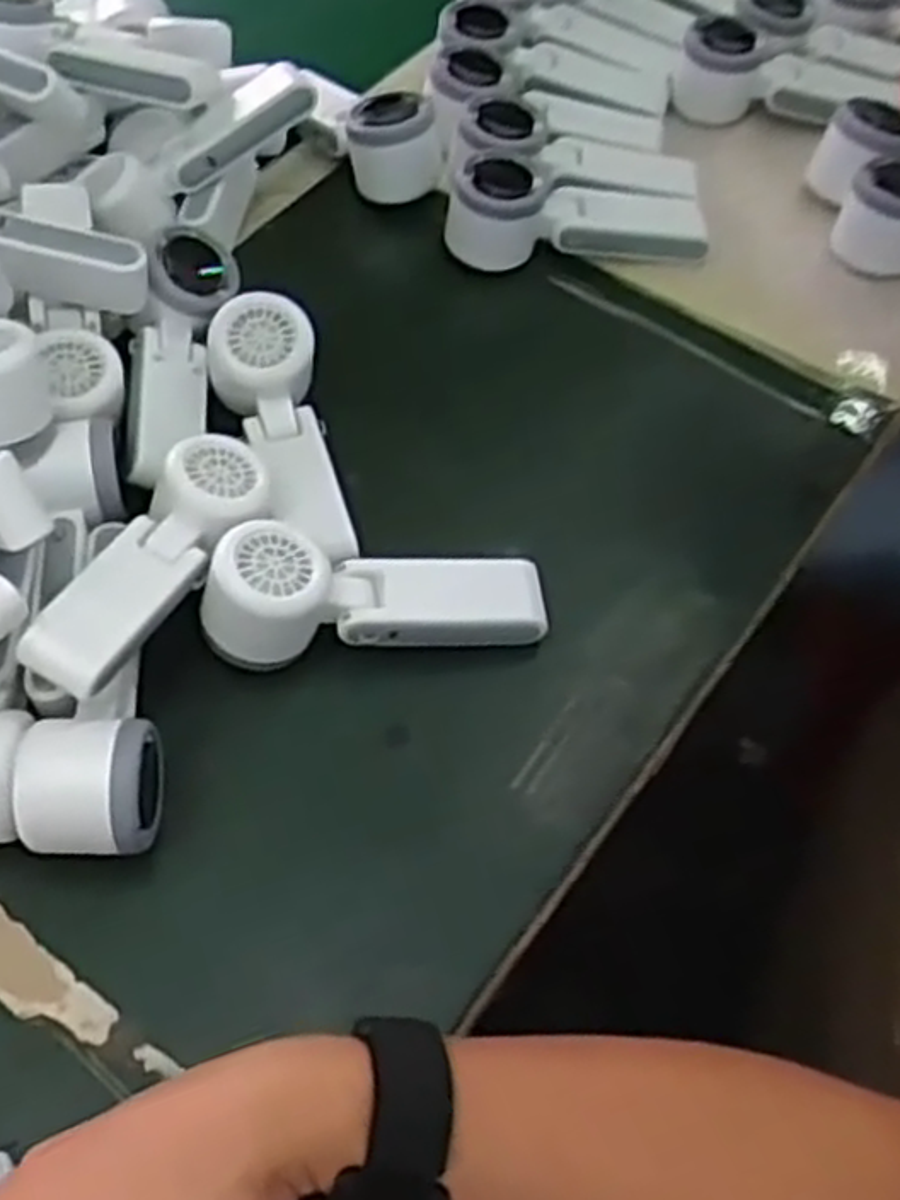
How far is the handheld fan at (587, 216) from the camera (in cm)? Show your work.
Opposite edges: (444, 223), (700, 207)
True size ~ 16.1 cm
Apparent size = sqrt((700 - 444)**2 + (223 - 207)**2) = 256 px
Focal length ~ 1180 px
Depth = focal length * true size / apparent size = 1180 * 16.1 / 256 = 74.2 cm
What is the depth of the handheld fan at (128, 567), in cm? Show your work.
Opposite edges: (250, 447), (34, 674)
True size ~ 14.9 cm
Apparent size = sqrt((250 - 34)**2 + (674 - 447)**2) = 313 px
Depth = focal length * true size / apparent size = 1180 * 14.9 / 313 = 56.2 cm
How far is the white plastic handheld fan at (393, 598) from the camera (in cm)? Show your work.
Opposite edges: (201, 601), (537, 569)
True size ~ 16.8 cm
Apparent size = sqrt((537 - 201)**2 + (601 - 569)**2) = 338 px
Depth = focal length * true size / apparent size = 1180 * 16.8 / 338 = 58.7 cm
